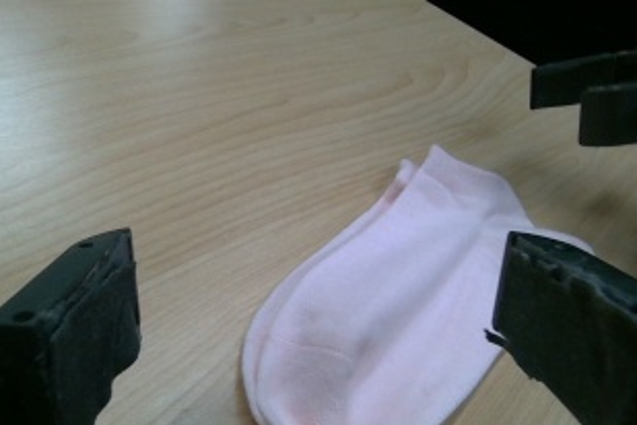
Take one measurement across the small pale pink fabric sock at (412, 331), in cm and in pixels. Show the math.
Real size ≈ 7.6 cm
Endpoints: (316, 254), (477, 383)
Apparent size = √((477 − 316)² + (383 − 254)²) = 206 px
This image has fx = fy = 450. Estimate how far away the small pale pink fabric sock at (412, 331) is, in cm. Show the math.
Distance from the camera = focal length × real size ÷ apparent size = 450 × 7.6 ÷ 206 = 16.6 cm
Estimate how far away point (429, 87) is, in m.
0.342
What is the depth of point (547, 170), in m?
0.301
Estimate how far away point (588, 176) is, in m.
0.312
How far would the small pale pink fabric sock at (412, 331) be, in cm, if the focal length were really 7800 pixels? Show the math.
Distance from the camera = focal length × real size ÷ apparent size = 7800 × 7.6 ÷ 206 = 287.8 cm
